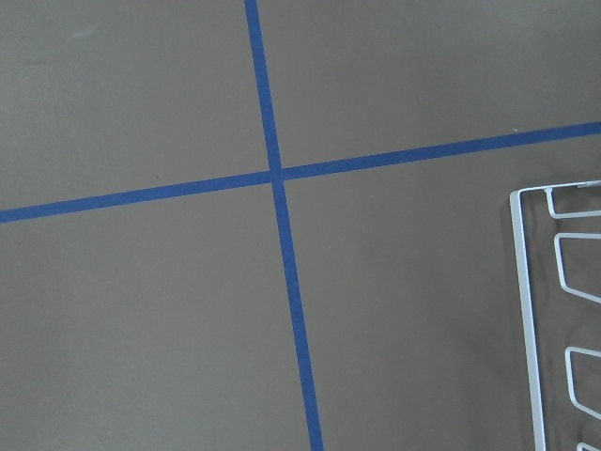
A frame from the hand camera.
In this picture, how far from the camera is the spot at column 388, row 266?
1. 8 cm
2. 17 cm
3. 36 cm
3.
What's the camera's distance to the spot at column 58, row 435?
1. 72 cm
2. 36 cm
3. 18 cm
4. 142 cm
2.
Please determine how far apart the spot at column 303, row 47 and the spot at column 376, row 51 are.
1. 6 cm
2. 3 cm
1.
Please give distance of the spot at column 315, row 183 from the spot at column 388, row 266.
1. 3 cm
2. 9 cm
3. 15 cm
4. 5 cm
2.
What distance is the spot at column 376, row 51 from the camera at?
1. 64 cm
2. 36 cm
3. 113 cm
4. 199 cm
2.
What's the distance between the spot at column 557, row 317 and the spot at column 71, row 274?
1. 40 cm
2. 60 cm
1.
